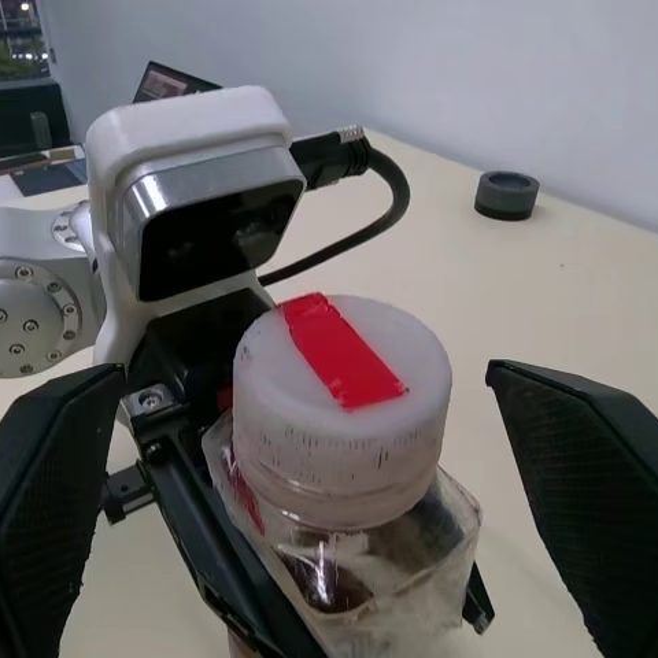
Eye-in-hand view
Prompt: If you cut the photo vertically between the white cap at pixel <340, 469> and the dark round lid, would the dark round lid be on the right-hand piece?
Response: yes

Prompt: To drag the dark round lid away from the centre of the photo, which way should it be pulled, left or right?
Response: right

